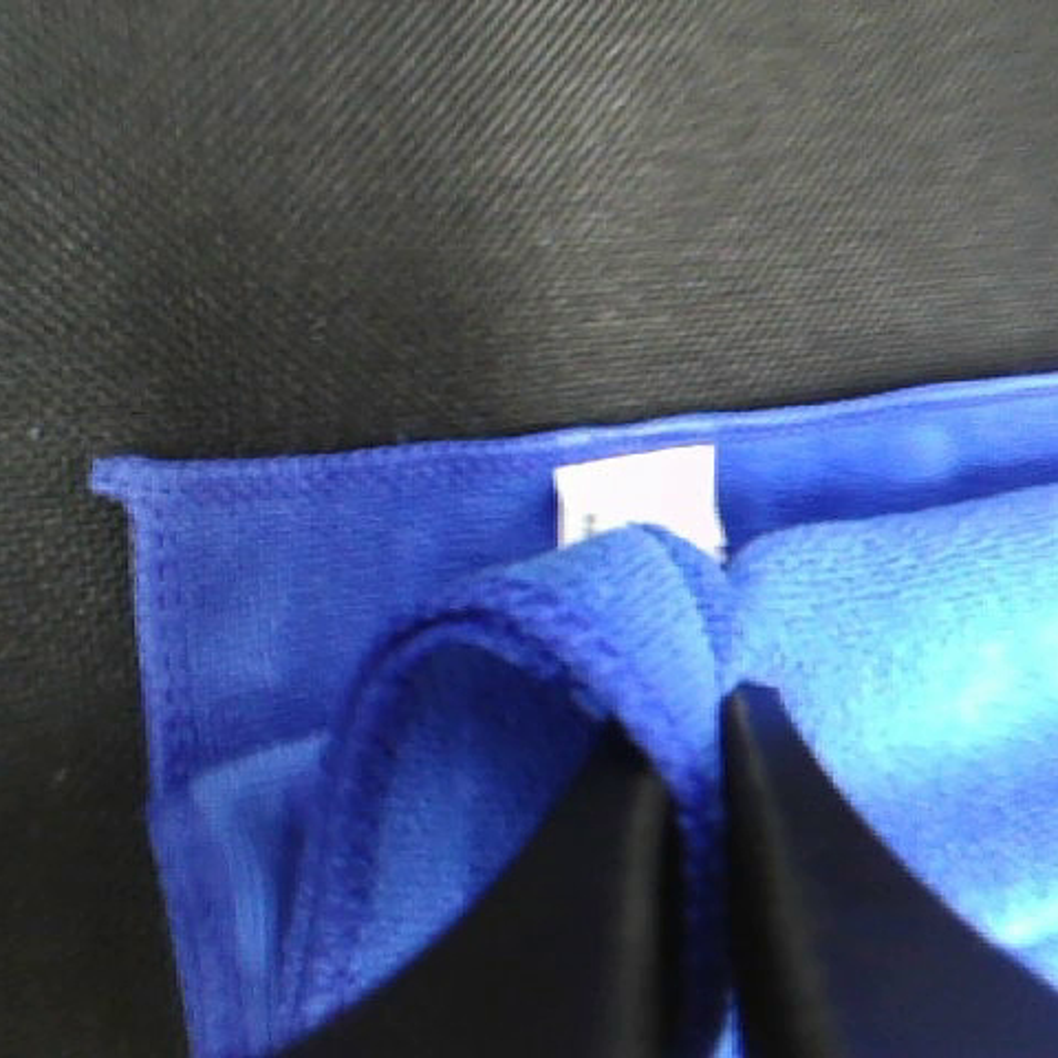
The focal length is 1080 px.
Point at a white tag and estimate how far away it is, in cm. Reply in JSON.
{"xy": [633, 499], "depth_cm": 16.2}
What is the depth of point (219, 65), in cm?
14.3
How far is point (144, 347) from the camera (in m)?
0.138
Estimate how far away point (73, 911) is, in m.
0.134
